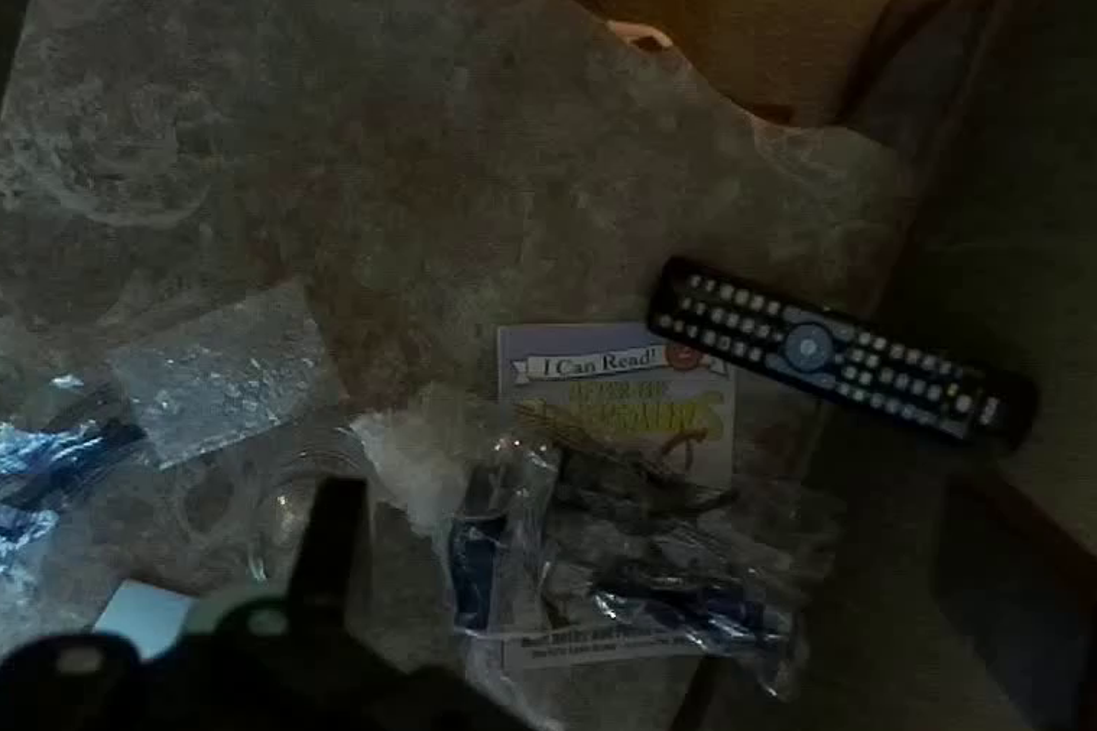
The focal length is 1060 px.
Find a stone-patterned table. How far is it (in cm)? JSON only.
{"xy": [398, 169], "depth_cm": 64.2}
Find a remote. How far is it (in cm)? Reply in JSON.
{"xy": [841, 354], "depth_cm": 58.3}
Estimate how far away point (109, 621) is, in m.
0.700
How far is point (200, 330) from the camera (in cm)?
65.7
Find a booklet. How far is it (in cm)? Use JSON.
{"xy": [626, 376], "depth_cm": 67.4}
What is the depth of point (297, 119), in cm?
63.2
